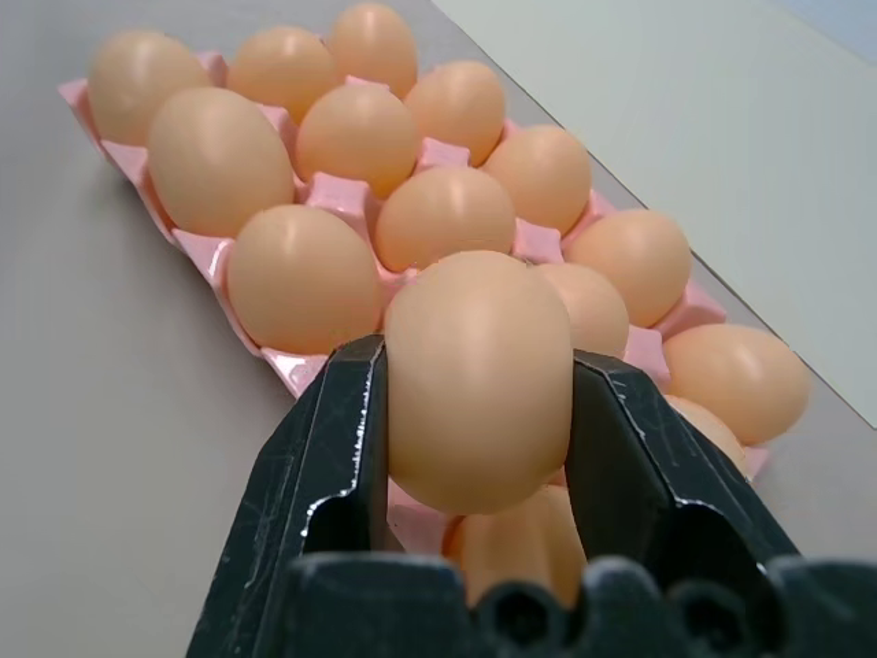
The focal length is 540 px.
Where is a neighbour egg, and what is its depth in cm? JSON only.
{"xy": [306, 277], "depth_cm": 14.1}
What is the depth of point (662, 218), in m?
0.19
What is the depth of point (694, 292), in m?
0.19
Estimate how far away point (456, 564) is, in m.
0.11
